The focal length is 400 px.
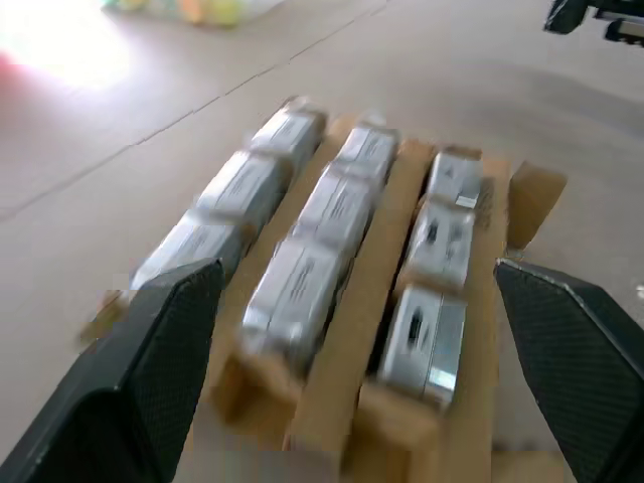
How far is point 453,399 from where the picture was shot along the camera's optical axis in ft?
0.43

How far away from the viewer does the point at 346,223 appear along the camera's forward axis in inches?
6.47

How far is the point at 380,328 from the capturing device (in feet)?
0.48

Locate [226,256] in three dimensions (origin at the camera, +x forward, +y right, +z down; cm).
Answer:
(15.3, -3.6, 0.5)

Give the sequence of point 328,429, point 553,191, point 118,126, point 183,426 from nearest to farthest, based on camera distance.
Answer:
1. point 183,426
2. point 328,429
3. point 553,191
4. point 118,126

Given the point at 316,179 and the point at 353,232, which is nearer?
the point at 353,232

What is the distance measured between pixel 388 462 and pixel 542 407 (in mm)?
65

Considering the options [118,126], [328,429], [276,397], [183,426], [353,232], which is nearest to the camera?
[183,426]

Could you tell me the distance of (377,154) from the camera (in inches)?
7.90

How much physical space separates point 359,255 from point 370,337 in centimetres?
3.8

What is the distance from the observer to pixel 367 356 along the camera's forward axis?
0.440ft

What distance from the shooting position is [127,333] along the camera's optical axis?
64mm

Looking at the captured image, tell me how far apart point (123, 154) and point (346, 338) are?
21.7 centimetres

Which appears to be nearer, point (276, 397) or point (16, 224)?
point (276, 397)

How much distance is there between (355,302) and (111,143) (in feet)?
0.74

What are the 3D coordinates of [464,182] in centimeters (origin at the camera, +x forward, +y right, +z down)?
(18.4, 6.6, -2.8)

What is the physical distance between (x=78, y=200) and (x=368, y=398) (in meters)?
0.21

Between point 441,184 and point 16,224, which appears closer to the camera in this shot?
point 441,184

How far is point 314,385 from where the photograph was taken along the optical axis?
12.7cm

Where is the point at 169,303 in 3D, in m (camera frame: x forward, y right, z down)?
(0.071, -0.027, 0.011)

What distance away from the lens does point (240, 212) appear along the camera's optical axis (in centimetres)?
16.5

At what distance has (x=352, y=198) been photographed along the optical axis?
6.91 inches

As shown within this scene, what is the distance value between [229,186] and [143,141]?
14.6 cm
